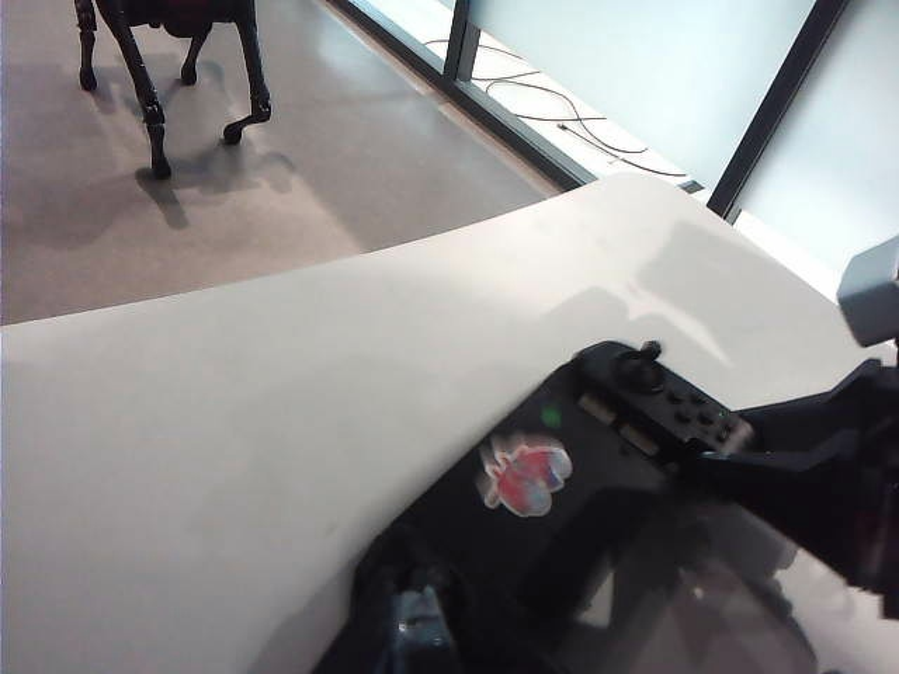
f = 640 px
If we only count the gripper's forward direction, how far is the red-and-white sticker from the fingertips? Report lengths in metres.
About 0.178 m, forward only.
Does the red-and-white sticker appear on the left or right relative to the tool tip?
Going by the photo, right.
